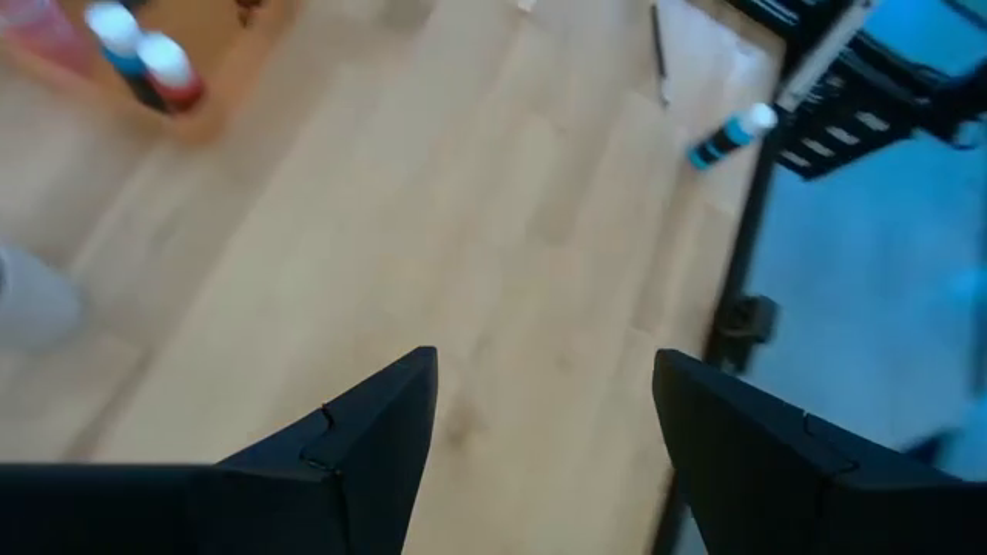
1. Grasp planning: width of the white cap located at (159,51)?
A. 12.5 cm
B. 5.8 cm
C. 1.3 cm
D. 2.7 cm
D
